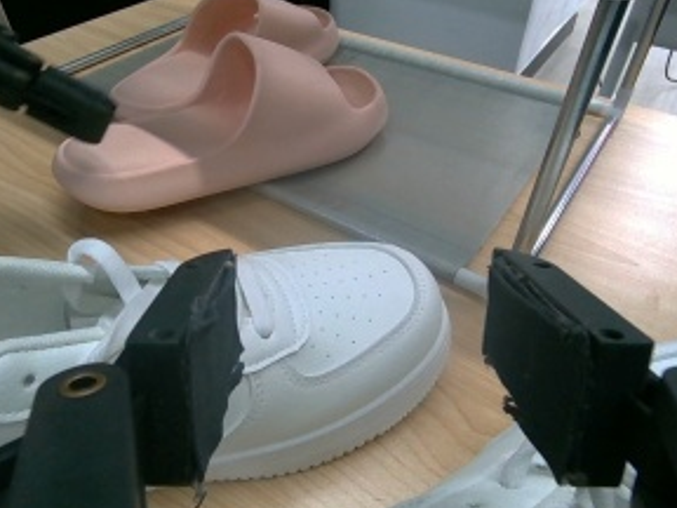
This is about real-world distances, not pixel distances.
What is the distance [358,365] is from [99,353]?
0.098 m

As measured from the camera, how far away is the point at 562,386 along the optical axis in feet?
0.258

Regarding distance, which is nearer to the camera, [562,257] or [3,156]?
[562,257]

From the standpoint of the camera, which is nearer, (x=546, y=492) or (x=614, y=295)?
(x=546, y=492)

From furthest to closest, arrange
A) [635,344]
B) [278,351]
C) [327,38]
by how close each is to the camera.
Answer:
[327,38] → [278,351] → [635,344]

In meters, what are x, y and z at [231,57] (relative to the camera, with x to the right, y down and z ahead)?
(-0.075, -0.138, 0.356)

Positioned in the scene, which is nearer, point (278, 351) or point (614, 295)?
point (278, 351)

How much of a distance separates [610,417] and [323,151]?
326 millimetres

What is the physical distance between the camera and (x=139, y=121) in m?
0.385

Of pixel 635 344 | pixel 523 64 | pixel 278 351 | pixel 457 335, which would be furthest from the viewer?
pixel 523 64

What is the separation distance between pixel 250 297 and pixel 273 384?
0.114 feet

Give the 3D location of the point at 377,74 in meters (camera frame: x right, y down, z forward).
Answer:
(0.037, -0.175, 0.501)

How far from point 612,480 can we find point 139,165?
1.042 ft

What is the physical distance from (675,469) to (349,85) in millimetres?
384

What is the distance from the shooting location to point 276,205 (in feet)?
1.183

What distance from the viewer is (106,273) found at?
18.1cm

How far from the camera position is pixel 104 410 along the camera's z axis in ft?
0.199

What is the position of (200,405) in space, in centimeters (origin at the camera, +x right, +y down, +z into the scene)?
(-2.1, 2.3, 7.6)

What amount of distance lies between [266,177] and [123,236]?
107 millimetres

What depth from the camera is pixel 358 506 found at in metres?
0.215

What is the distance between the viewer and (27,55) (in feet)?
0.858

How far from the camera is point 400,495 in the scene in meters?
0.219

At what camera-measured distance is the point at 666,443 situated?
65 mm
